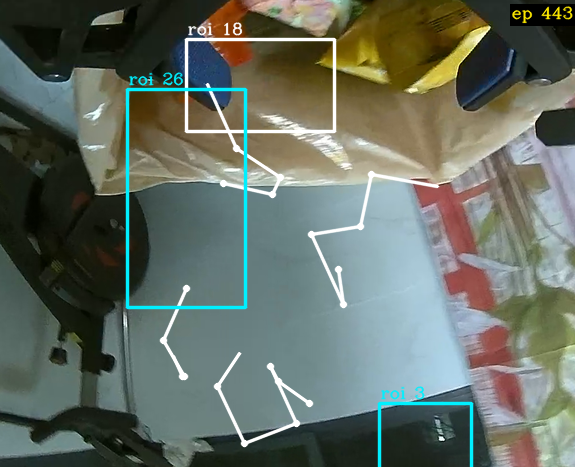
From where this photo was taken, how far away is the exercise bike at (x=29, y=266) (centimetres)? 94.5 cm.
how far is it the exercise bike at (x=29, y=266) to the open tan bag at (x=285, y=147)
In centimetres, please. 93.5 cm.
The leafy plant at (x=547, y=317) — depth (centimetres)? 58.8 cm.
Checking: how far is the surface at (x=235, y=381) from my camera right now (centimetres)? 125.9 cm.
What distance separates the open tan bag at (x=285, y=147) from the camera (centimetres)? 30.6 cm.
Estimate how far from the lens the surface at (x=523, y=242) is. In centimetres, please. 63.0 cm.
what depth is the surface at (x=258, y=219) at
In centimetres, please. 133.2 cm.
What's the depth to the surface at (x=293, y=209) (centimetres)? 128.9 cm.
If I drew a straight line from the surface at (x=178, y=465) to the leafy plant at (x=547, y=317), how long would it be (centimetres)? 129.9 cm.
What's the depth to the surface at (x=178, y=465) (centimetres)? 132.4 cm.
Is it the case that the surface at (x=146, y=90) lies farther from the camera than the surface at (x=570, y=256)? No.
